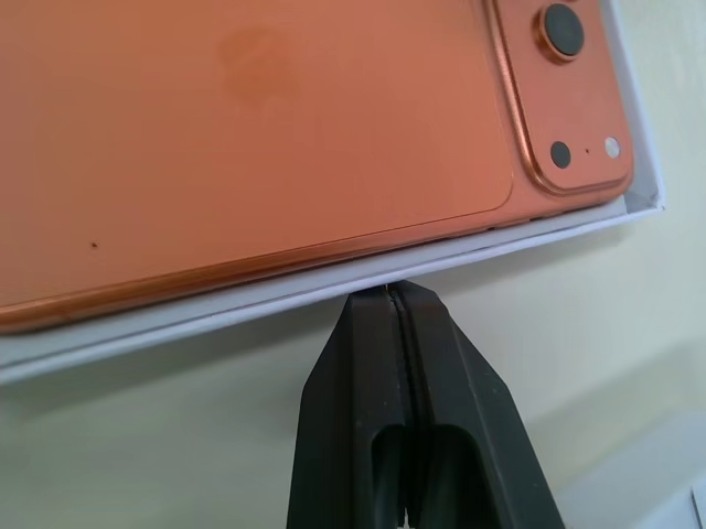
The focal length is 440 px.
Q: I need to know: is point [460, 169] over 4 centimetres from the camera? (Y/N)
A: Y.
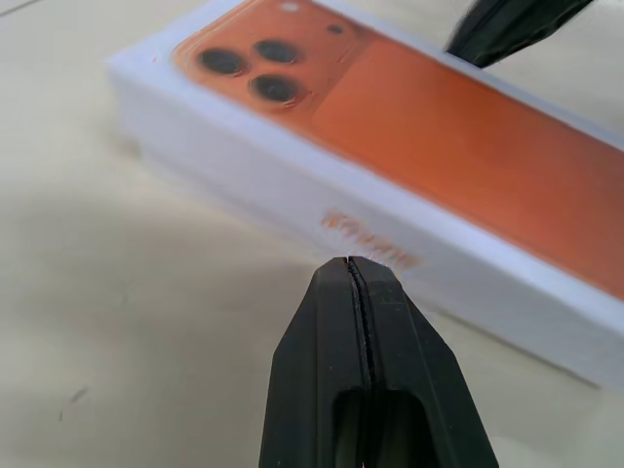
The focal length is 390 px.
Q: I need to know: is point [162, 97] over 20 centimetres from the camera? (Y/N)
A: N.
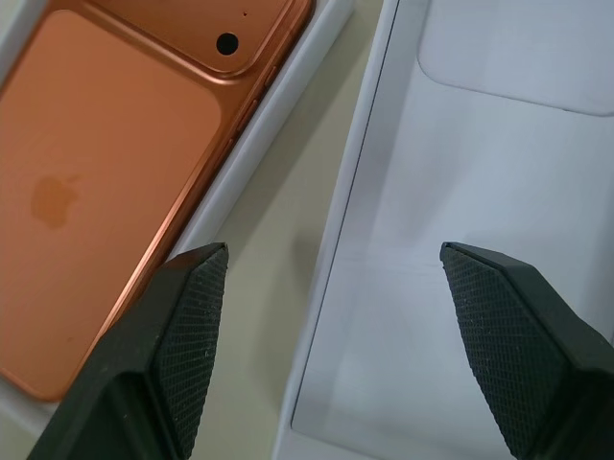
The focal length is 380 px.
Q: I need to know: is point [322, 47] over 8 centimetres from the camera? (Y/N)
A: Y.
